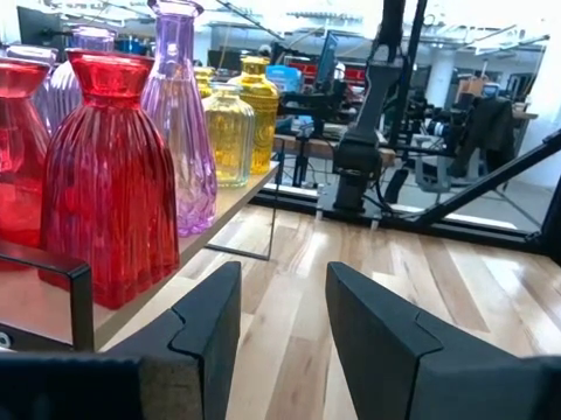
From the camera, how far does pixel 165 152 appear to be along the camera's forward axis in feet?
0.608

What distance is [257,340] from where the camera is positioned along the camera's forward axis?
384mm

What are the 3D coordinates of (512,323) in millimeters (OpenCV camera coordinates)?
(282, 139, 476)

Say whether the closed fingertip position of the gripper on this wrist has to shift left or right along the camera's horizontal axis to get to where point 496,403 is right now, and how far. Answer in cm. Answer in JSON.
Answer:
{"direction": "right", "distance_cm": 2.3}

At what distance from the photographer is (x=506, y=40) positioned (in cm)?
405.8

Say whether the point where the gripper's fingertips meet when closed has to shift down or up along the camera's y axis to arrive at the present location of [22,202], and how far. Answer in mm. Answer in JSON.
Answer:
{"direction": "up", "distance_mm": 24}

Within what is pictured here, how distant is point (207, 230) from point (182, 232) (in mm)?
27

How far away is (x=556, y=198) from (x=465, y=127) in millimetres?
2087

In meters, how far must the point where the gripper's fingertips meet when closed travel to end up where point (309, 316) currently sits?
0.342

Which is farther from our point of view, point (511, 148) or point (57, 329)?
point (511, 148)

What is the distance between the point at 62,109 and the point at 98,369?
26.5 centimetres

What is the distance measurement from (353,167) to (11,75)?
617 millimetres

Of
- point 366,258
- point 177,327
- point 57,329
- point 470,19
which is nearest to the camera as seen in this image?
point 177,327

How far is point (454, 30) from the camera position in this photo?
4.280 meters

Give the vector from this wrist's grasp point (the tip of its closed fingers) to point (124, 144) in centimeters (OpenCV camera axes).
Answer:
(-7.2, -4.9, 5.4)

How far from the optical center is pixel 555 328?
18.90 inches

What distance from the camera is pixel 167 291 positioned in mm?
447

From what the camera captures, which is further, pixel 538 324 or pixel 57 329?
pixel 538 324

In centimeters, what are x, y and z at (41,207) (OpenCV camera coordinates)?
(-11.4, -0.1, 17.3)

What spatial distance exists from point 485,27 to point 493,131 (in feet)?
7.079

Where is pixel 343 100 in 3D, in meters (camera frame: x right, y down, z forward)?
(0.293, -0.516, 1.818)

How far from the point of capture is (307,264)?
0.563 meters

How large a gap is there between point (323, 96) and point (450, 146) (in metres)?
0.985

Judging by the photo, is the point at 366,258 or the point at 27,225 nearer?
the point at 27,225

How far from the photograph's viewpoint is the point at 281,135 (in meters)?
1.790

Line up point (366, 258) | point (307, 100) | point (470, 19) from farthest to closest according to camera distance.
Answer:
point (470, 19), point (307, 100), point (366, 258)

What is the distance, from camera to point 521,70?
13.226 feet
